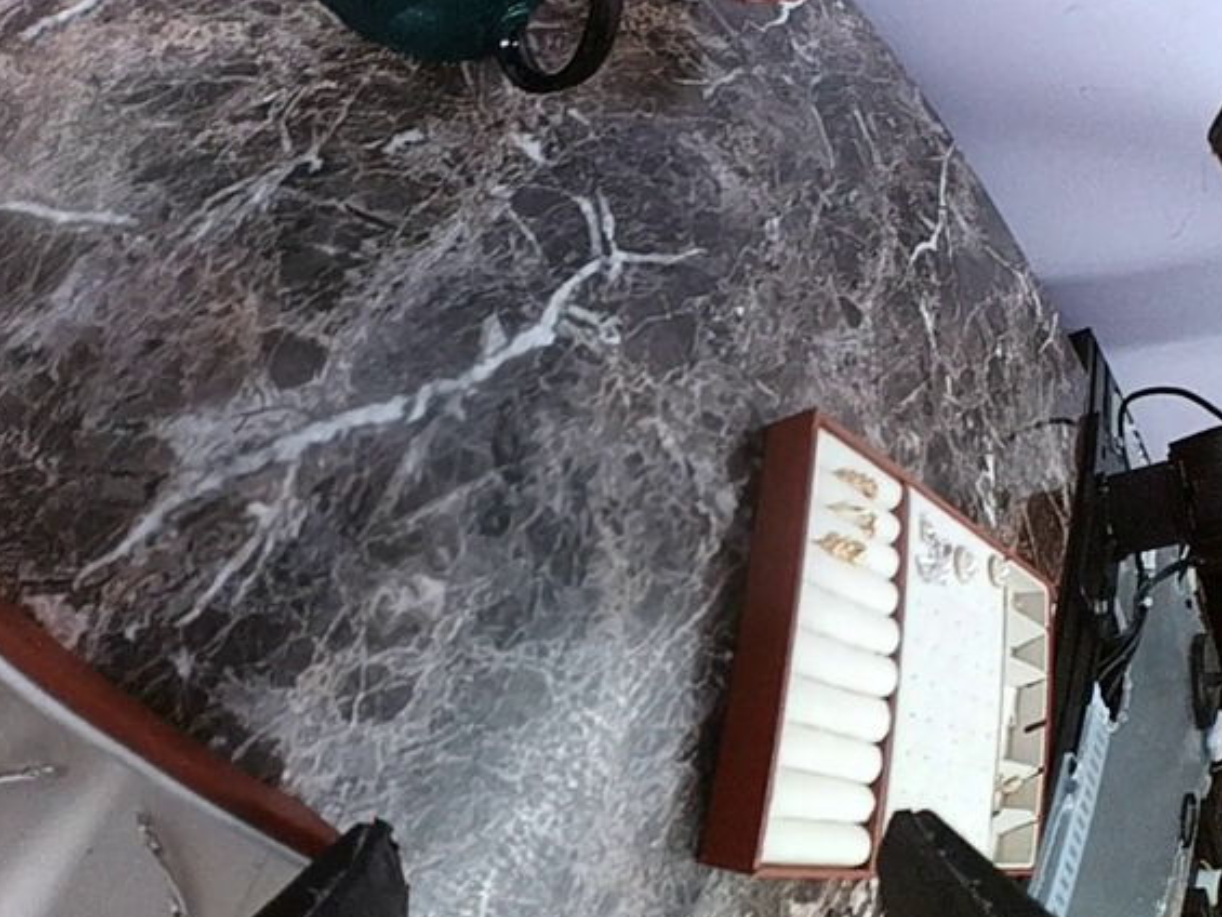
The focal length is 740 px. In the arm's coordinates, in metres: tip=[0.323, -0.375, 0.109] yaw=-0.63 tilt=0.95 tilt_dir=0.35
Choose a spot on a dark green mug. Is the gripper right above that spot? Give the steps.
Dark green mug: at (433, 1)
Where the gripper would land: (408, 793)
Error right in the picture ~ -0.028 m (as if seen from straight overhead; perspective puts the point's pixel right of the landing spot)
Error up in the picture ~ 0.221 m
Picture right, in the arm's axes = (cos(yaw), sin(yaw)) = (cos(-0.63), sin(-0.63)) = (0.808, -0.589)
Picture up, in the arm's axes = (-sin(yaw), cos(yaw)) = (0.589, 0.808)
Move = error right * picture right + error up * picture up = -0.028 * (0.808, -0.589) + 0.221 * (0.589, 0.808) = (0.108, 0.195) m
New position = tip + move = (0.323, -0.375) + (0.108, 0.195) = (0.431, -0.180) m
Length of the move = sqrt(0.108**2 + 0.195**2) = 0.223 m
Lined up (within 0.02 m)? 0.223 >= 0.02, so no
